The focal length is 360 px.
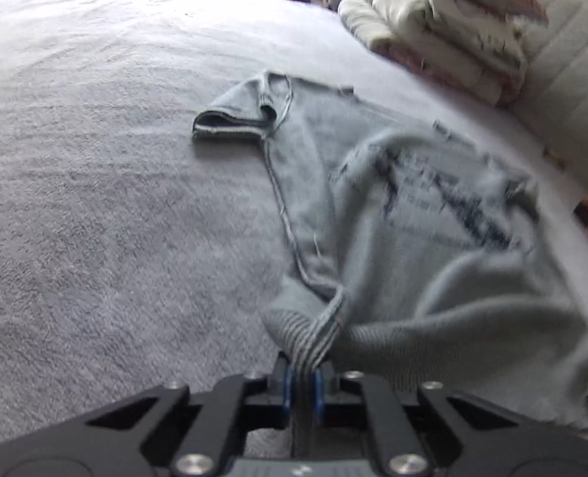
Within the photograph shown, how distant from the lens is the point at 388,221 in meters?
0.312

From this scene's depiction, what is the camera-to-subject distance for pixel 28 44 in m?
0.401

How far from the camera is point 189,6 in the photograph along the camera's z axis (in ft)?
2.508

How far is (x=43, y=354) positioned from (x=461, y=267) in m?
0.308

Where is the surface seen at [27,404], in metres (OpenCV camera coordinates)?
(-0.129, 0.075, 0.126)

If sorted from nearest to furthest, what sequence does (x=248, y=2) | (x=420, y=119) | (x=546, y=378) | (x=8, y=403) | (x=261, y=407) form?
(x=261, y=407) → (x=8, y=403) → (x=546, y=378) → (x=420, y=119) → (x=248, y=2)

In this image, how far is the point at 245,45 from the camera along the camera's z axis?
1.963ft

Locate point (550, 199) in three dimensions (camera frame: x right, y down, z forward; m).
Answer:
(0.497, -0.088, 0.583)

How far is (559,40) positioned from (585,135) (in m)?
0.395

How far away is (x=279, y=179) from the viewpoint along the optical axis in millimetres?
304

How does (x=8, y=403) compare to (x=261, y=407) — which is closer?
(x=261, y=407)

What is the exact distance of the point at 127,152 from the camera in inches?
10.82

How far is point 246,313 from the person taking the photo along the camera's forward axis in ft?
0.681

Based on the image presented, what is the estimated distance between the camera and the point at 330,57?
70.3cm

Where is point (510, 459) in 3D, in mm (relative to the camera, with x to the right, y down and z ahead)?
(41, 41, 51)

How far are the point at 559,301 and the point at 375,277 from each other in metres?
0.231

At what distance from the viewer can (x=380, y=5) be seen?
36.58 inches

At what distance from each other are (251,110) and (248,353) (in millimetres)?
269

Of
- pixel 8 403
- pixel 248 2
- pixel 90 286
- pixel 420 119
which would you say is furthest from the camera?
pixel 248 2

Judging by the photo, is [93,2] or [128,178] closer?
[128,178]

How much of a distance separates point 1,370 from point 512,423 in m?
0.211

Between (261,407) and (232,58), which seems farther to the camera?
(232,58)

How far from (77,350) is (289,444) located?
0.116 m
